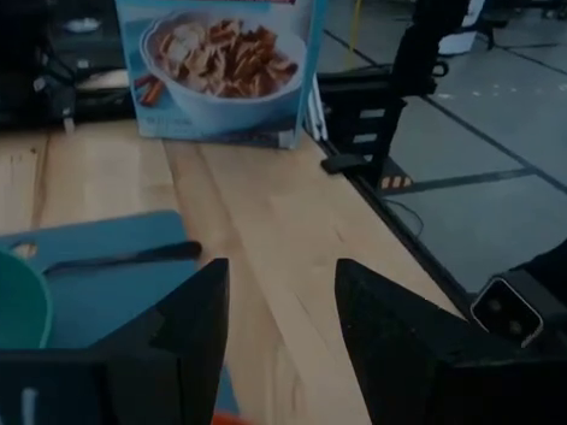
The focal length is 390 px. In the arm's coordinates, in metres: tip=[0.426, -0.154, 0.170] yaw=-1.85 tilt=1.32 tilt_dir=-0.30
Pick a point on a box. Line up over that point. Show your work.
Box: at (220, 64)
Going straight down, the gripper lands: below the picture
Offset right in the picture: about -0.045 m
Offset up in the picture: about 0.378 m
Picture right, in the arm's axes = (cos(yaw), sin(yaw)) = (cos(-1.85), sin(-1.85)) = (-0.276, -0.961)
Picture up, in the arm's axes = (-sin(yaw), cos(yaw)) = (0.961, -0.276)
Move = offset right * picture right + offset up * picture up = -0.045 * (-0.276, -0.961) + 0.378 * (0.961, -0.276) = (0.376, -0.061) m
Target = tip + move = (0.426, -0.154) + (0.376, -0.061) = (0.802, -0.215) m
Distance to move = sqrt(0.376^2 + (-0.061)^2) = 0.381 m
Lined up already (within 0.02 m)? 0.381 >= 0.02, so no
